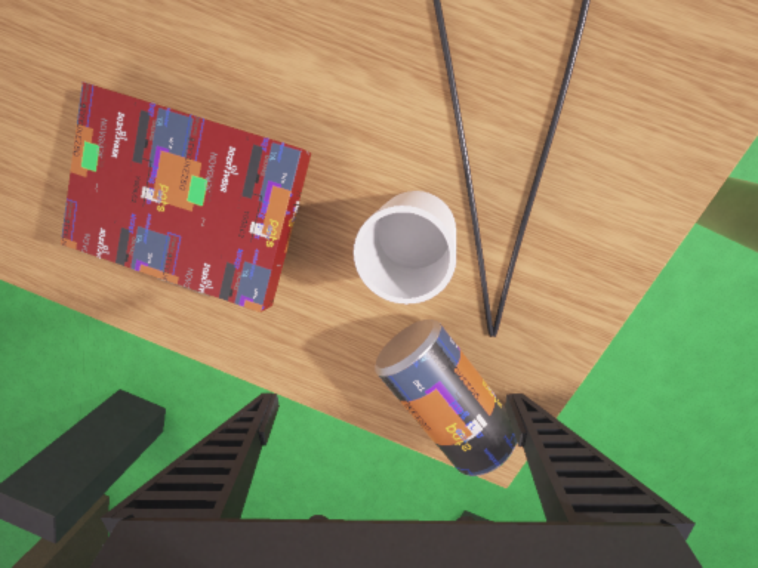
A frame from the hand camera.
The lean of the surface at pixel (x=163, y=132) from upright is 77 degrees.
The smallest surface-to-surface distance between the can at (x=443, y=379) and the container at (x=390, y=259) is 0.037 meters.
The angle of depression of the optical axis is 65 degrees.
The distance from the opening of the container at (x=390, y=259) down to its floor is 0.056 meters.
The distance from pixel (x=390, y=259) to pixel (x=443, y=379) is 0.103 meters.
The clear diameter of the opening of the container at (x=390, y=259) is 0.060 meters.
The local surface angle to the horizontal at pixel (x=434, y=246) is 0 degrees.
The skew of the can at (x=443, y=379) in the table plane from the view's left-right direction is 52 degrees.
